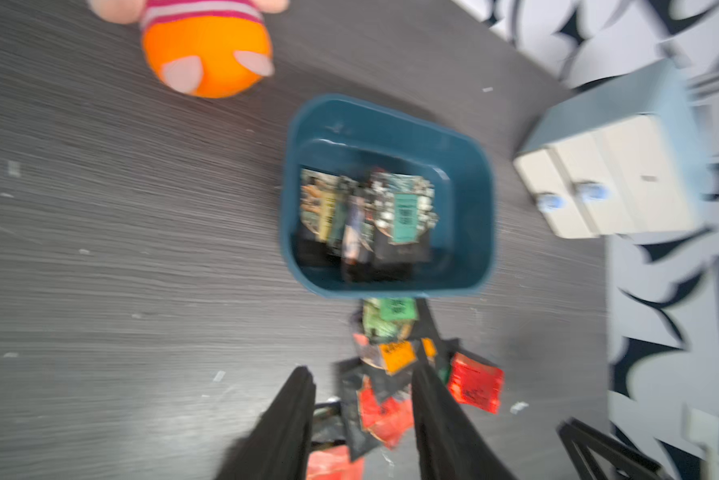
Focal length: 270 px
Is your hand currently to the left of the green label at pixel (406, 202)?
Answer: Yep
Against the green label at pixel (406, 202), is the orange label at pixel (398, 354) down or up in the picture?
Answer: down
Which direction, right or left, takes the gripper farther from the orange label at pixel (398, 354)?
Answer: left
